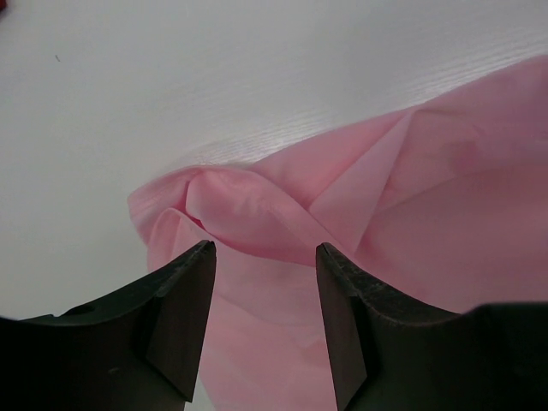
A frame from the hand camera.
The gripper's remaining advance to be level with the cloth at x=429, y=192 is 2.9 inches.
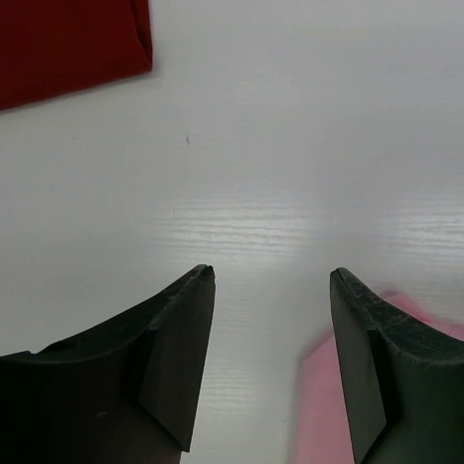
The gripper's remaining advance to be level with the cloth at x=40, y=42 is 8.4 inches.
